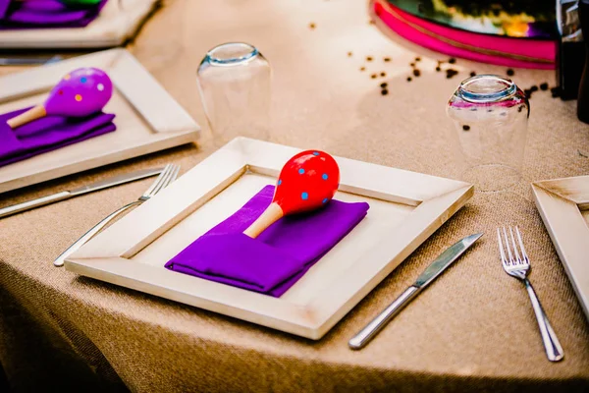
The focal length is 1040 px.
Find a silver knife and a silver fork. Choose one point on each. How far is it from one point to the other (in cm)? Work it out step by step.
Silver knife: pixel (412, 291), depth ≈ 97.9 cm
Silver fork: pixel (521, 272), depth ≈ 99.4 cm
Difference in the image plane ≈ 10.7 cm
Depth difference = 99.4 - 97.9 = 1.5 cm
Total distance = √(difference in the image plane² + depth difference²) = √(10.7² + 1.5²) = 10.8 cm
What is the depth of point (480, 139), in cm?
124.8
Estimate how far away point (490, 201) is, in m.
1.120
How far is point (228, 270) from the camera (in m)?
0.988
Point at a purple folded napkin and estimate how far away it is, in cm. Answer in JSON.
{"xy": [268, 249], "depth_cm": 101.0}
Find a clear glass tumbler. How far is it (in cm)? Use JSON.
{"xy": [489, 131], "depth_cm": 123.2}
